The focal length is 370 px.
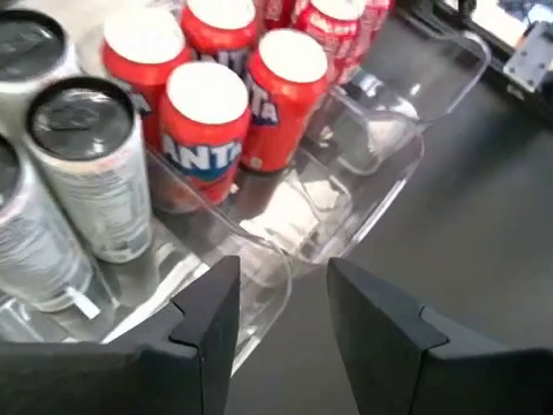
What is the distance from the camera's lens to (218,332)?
7.1 cm

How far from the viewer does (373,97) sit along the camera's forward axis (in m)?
0.485

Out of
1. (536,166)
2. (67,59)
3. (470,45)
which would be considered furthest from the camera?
(470,45)

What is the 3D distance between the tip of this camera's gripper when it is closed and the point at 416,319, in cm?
4.6

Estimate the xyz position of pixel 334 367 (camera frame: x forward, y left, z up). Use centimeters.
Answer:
(32.0, -4.9, -13.6)

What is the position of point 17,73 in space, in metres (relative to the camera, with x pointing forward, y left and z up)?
(0.188, 0.138, 0.072)

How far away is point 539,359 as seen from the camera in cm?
3.9

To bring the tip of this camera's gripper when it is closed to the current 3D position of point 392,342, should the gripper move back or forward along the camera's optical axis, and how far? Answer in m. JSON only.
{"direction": "back", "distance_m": 0.041}

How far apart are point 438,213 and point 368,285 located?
37.3 cm

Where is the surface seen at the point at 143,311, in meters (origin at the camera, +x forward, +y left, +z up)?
(0.300, 0.111, -0.086)

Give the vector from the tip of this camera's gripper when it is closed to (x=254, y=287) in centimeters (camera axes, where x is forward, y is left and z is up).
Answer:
(22.4, 2.3, -5.2)

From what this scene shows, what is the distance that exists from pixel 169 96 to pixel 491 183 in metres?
0.397

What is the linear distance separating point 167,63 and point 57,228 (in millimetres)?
135

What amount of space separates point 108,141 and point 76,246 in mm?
97

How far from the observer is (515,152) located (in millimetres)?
500

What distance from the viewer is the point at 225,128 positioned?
251 millimetres

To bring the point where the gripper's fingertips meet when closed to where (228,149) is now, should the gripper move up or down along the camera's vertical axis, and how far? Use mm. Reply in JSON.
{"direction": "up", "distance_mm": 62}

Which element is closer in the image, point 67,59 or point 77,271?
point 67,59

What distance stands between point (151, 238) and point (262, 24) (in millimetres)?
212

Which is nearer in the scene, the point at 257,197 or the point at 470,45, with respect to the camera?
the point at 257,197

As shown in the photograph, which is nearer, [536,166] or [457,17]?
[536,166]

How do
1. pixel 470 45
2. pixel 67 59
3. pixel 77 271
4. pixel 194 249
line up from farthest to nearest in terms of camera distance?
pixel 470 45 > pixel 194 249 > pixel 77 271 > pixel 67 59

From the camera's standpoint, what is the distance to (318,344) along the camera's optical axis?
12.82 inches

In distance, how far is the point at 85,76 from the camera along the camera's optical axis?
19.4 centimetres

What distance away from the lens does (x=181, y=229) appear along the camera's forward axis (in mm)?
340

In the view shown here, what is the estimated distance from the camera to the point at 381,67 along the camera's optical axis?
1.692 ft

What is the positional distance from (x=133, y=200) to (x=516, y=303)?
1.272ft
